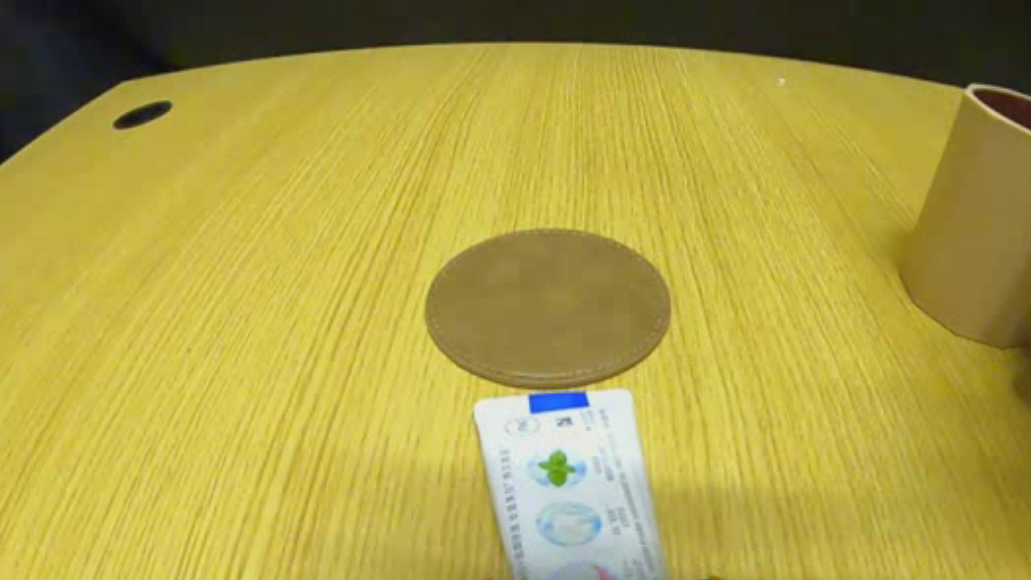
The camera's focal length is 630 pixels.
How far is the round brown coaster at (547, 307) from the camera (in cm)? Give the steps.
Real size ≈ 9.0 cm
Edge pixels: (425, 308), (669, 308)
Size in pixels = 669 − 425 = 244 px
Distance = focal length × real size / size in pixels = 630 × 9.0 / 244 = 23.2 cm
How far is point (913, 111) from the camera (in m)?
0.427
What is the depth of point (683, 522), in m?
0.166
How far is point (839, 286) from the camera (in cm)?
25.0
